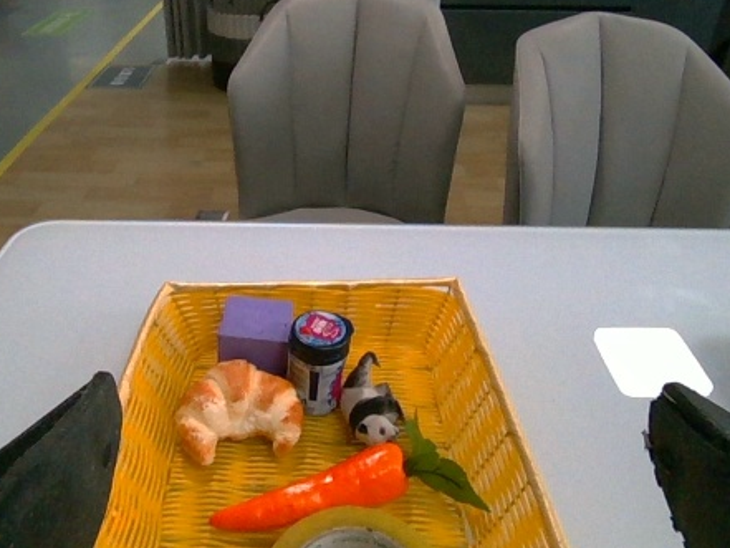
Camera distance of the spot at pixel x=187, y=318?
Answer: Looks like 0.598 m.
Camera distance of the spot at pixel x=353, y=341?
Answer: Looks like 0.622 m.
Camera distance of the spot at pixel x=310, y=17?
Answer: Looks like 1.213 m.
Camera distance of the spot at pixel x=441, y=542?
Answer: Looks like 0.458 m.
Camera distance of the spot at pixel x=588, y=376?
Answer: Looks like 0.624 m.
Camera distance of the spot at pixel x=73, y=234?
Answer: Looks like 0.812 m.
